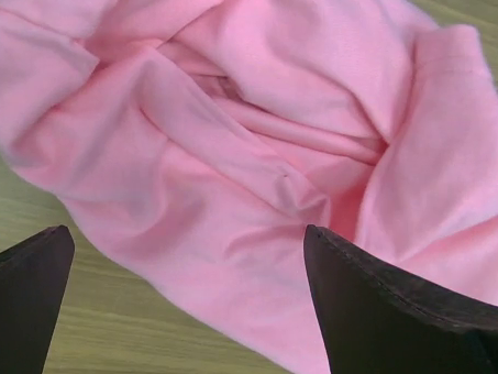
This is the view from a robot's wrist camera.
How far are the gripper fingertips from the cloth at pixel column 214, row 89? Answer in cm.
Answer: 8.7 centimetres
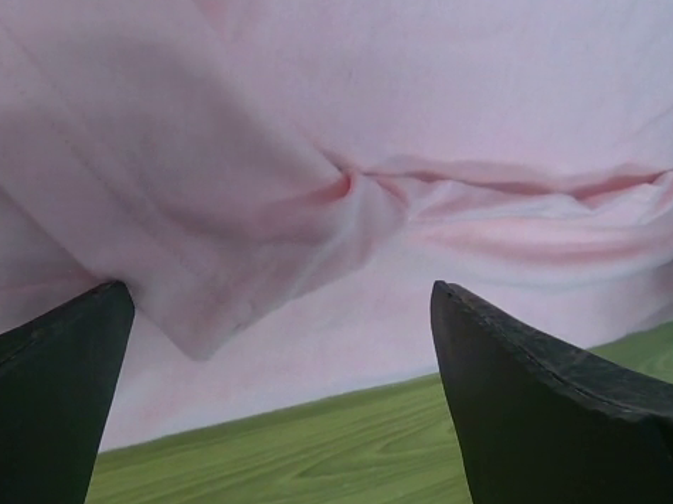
How far are the gripper fingertips from the cloth at pixel column 276, row 108? Answer in cm.
Answer: 5.6 centimetres
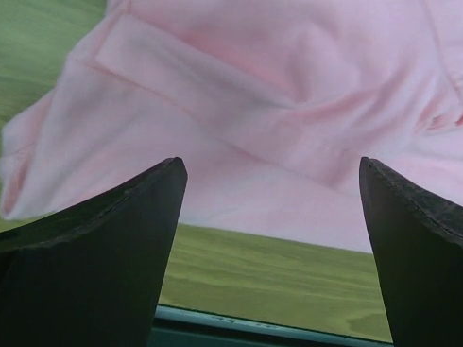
How far are the gripper fingertips from the cloth at pixel column 284, row 38? Answer in cm.
Answer: 7.4 centimetres
